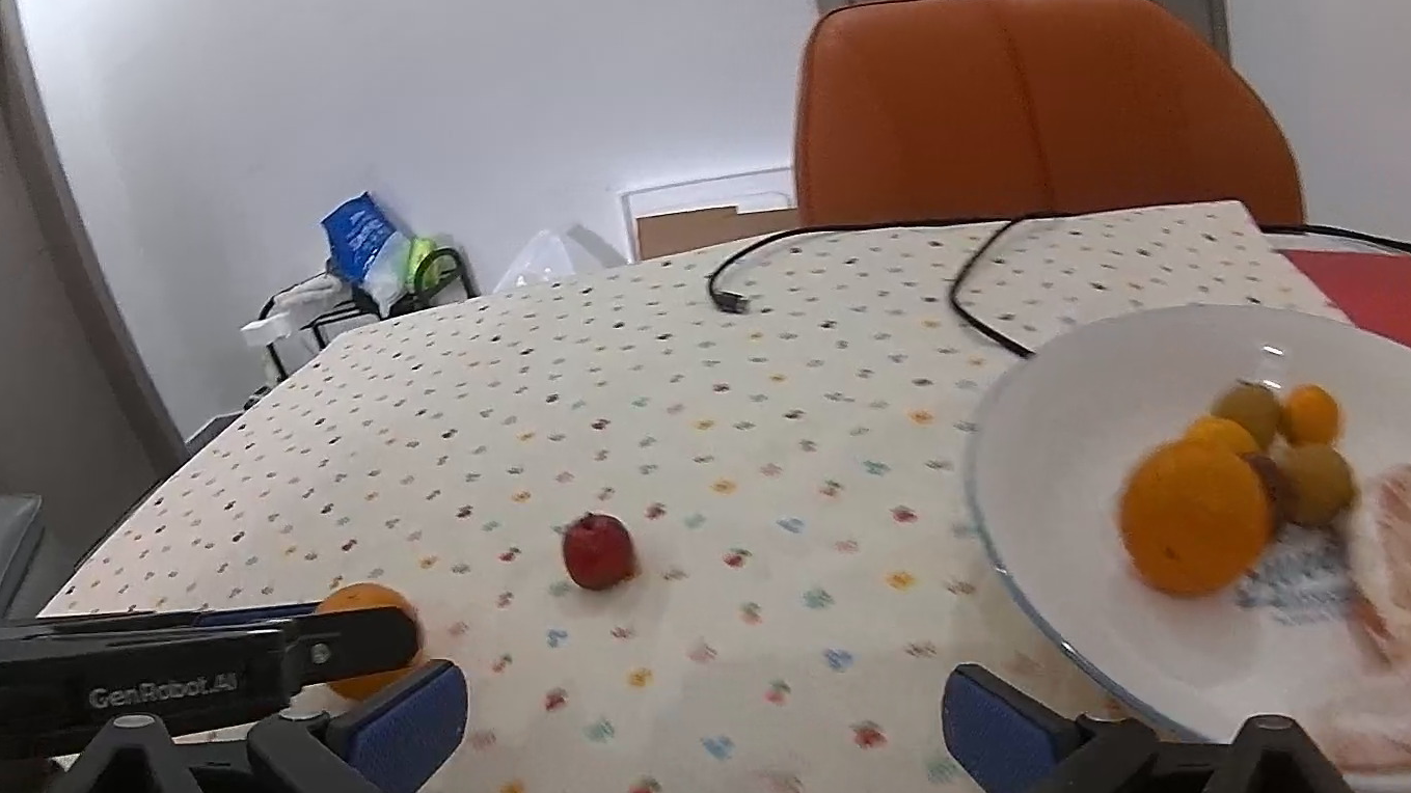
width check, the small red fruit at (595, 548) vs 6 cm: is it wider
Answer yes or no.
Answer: No
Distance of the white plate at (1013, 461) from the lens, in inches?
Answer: Around 8.2 in
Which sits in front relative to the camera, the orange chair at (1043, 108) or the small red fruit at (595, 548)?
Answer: The small red fruit
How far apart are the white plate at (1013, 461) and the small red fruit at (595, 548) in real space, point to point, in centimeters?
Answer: Around 13.3 cm
